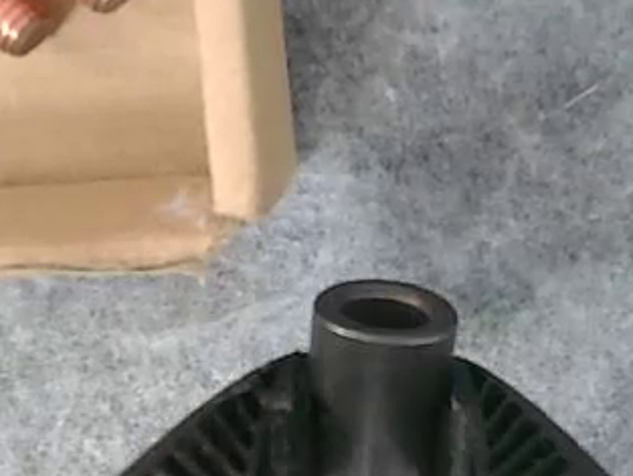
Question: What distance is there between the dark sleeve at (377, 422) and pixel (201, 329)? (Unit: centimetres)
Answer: About 5.0 cm

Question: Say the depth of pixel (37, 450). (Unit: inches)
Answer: About 6.5 in

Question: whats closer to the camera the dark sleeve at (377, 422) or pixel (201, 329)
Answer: The dark sleeve at (377, 422)

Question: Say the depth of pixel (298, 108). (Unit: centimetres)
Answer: About 14.8 cm

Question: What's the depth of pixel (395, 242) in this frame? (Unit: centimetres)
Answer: About 14.9 cm

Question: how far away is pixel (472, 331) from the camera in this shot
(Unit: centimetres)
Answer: About 14.9 cm

